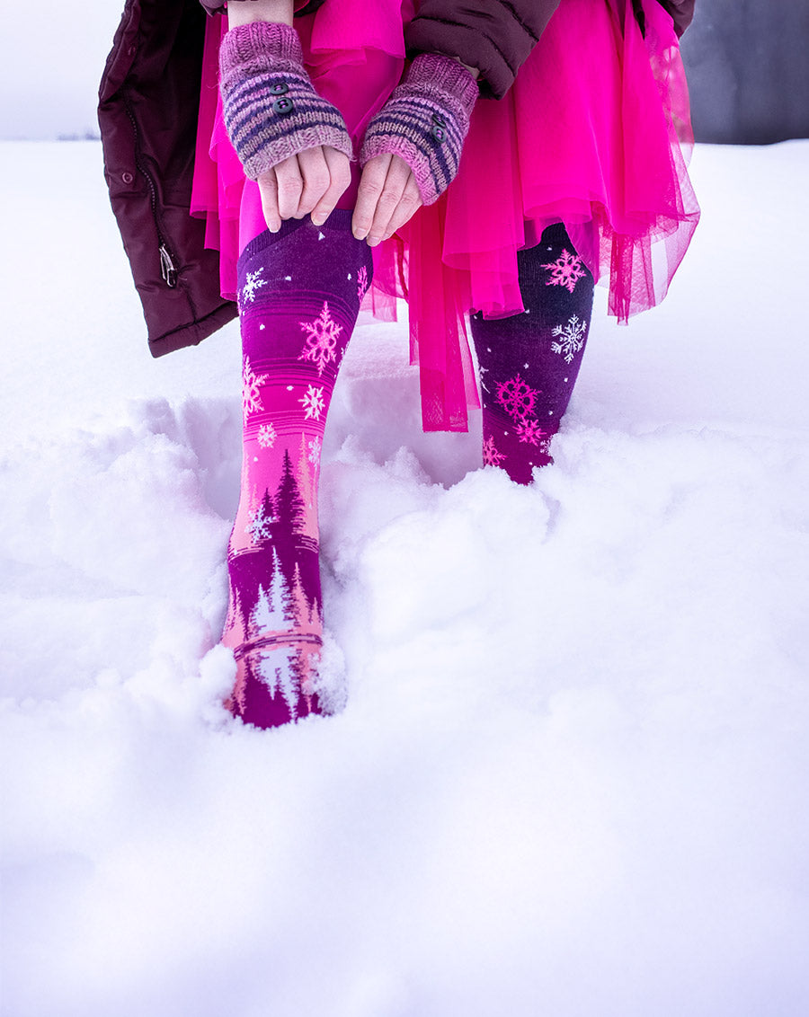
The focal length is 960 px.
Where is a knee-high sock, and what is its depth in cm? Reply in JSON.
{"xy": [287, 455], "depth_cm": 81.7}
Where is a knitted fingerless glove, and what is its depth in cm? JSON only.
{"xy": [271, 99], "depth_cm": 75.1}
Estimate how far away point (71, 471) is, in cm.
95.3
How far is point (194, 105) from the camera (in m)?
1.02
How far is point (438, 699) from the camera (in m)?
0.70
